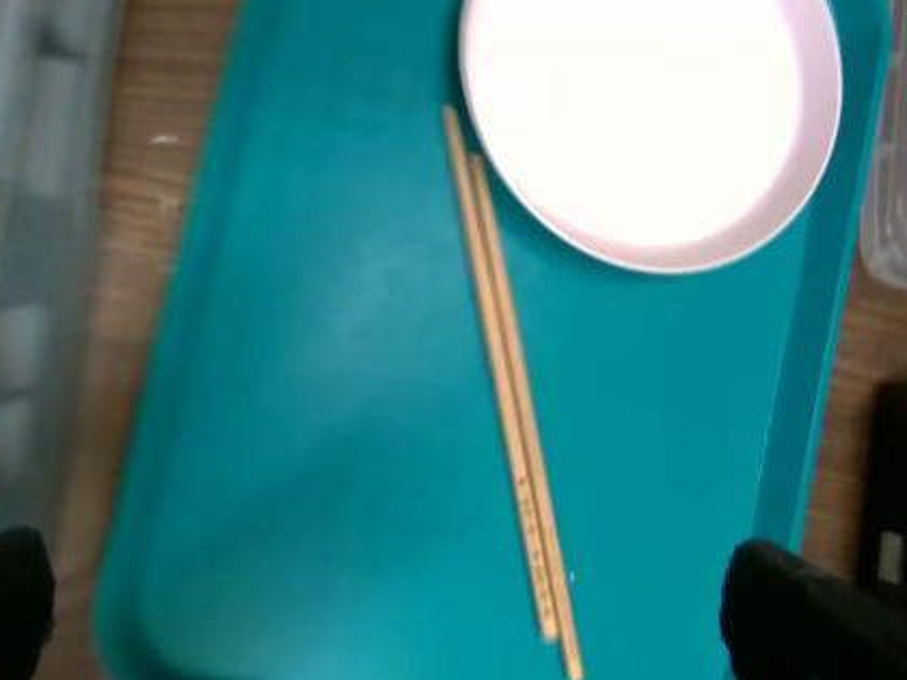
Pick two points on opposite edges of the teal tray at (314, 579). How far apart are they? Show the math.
Actual size ≈ 30.2 cm
Edges: (182, 261), (828, 377)
Apparent size = √((828 − 182)² + (377 − 261)²) = 656 px
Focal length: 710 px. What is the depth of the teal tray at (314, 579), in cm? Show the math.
Distance = focal length × actual size / apparent size = 710 × 30.2 / 656 = 32.7 cm
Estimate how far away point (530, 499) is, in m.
0.315
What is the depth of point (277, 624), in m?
0.296
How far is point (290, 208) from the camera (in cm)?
30.3
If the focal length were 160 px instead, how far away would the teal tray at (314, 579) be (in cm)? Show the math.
Distance = focal length × actual size / apparent size = 160 × 30.2 / 656 = 7.4 cm
